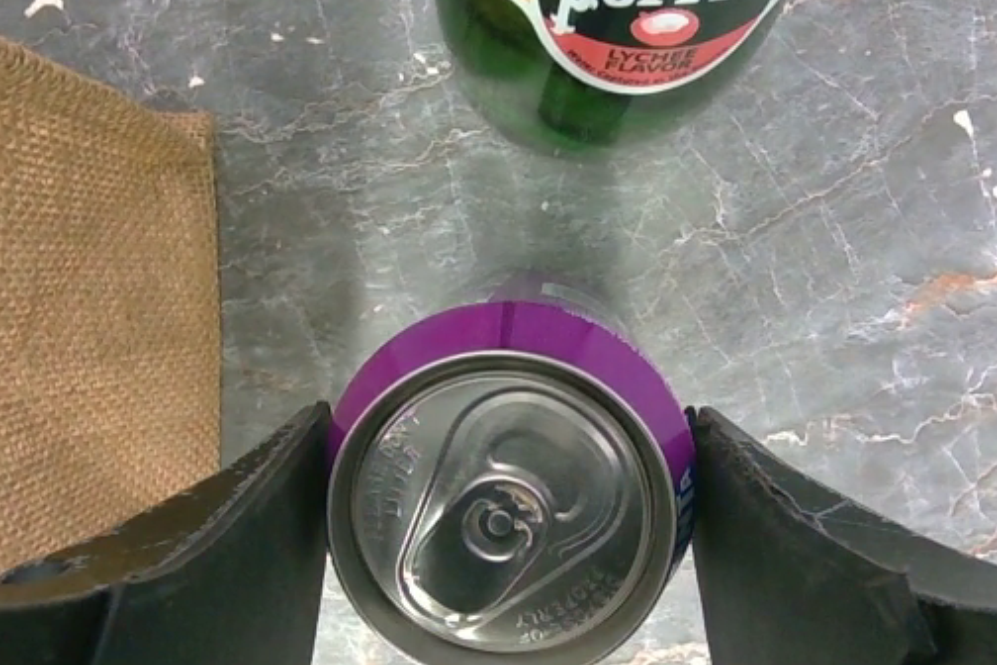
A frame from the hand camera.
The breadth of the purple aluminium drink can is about 6.1 centimeters.
